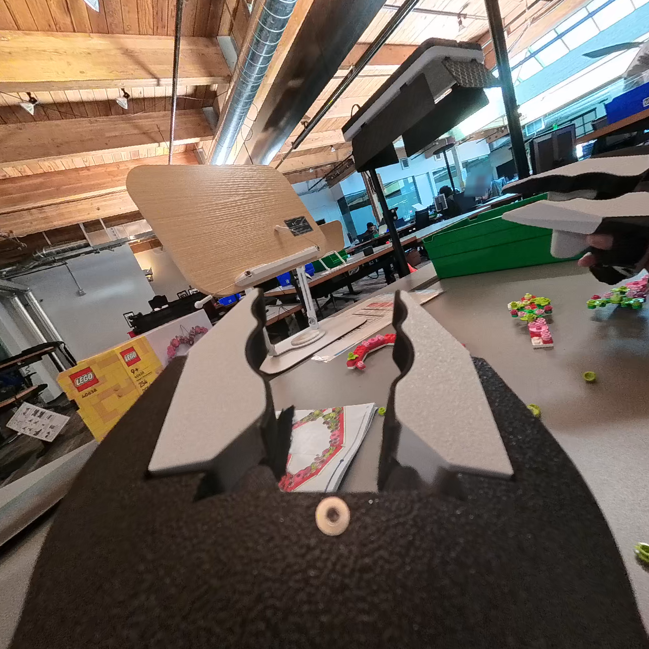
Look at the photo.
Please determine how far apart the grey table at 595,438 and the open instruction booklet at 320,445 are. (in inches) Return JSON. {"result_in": 7.5}
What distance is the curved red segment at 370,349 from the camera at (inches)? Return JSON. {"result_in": 15.9}
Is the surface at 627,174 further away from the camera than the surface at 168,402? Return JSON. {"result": true}
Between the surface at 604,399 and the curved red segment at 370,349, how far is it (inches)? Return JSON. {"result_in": 9.7}
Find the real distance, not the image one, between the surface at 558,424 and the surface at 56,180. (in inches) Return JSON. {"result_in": 246.6}
